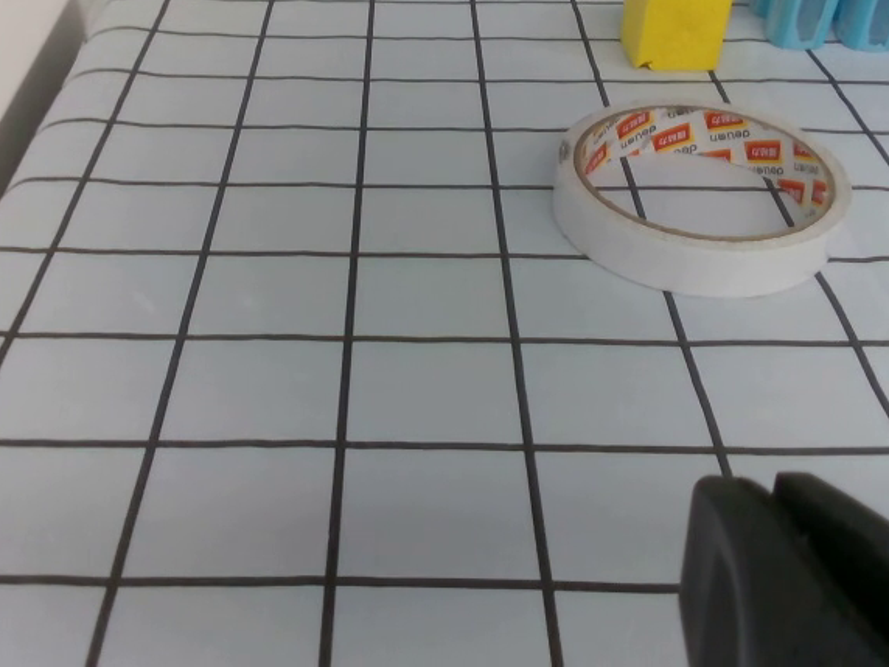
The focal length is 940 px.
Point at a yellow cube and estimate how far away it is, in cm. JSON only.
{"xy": [676, 2], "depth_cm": 40.2}
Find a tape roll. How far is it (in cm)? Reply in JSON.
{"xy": [650, 254], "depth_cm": 29.7}
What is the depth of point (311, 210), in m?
0.336
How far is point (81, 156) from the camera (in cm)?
36.2
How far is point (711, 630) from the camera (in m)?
0.104
